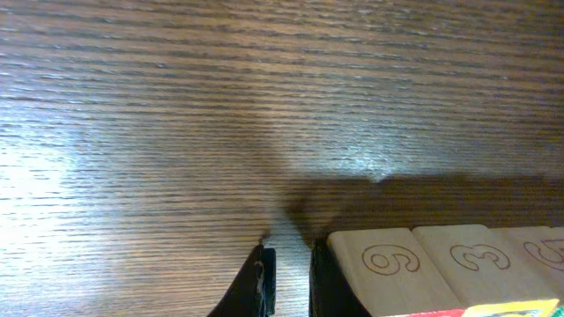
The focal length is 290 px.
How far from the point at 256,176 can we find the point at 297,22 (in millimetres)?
42

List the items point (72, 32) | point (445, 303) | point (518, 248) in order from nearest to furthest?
point (72, 32) → point (445, 303) → point (518, 248)

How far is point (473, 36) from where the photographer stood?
6.9 centimetres

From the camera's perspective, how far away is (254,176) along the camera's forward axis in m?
0.082

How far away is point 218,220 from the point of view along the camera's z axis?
89 millimetres

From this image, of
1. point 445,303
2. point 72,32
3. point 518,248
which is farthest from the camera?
point 518,248

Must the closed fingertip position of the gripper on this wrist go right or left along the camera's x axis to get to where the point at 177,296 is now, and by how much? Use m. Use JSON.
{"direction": "left", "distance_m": 0.038}

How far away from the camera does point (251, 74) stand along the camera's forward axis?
0.220 ft

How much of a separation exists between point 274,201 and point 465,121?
0.198 feet

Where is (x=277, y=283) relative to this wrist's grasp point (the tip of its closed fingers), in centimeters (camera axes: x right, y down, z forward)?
(-0.1, 1.3, 1.3)

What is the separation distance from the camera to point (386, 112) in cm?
7.7

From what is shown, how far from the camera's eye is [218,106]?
2.76 inches

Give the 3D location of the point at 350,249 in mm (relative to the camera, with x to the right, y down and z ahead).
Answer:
(22, 29, 91)

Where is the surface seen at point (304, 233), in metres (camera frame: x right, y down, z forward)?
(0.007, 0.025, 0.097)

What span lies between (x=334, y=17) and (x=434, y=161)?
0.054 metres

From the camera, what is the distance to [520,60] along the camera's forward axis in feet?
0.242

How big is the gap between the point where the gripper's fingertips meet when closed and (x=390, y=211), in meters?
0.041

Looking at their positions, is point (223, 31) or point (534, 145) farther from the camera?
point (534, 145)

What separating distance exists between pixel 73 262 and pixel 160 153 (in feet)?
0.168

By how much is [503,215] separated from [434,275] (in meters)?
0.044

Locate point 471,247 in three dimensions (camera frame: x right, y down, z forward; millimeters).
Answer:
(63, 30, 95)

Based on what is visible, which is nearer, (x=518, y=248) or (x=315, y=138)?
(x=315, y=138)

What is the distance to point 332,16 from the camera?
6.3 cm

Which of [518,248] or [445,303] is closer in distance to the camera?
[445,303]

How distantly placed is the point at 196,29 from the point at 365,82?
0.041m

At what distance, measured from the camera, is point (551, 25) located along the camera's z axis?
0.070 m
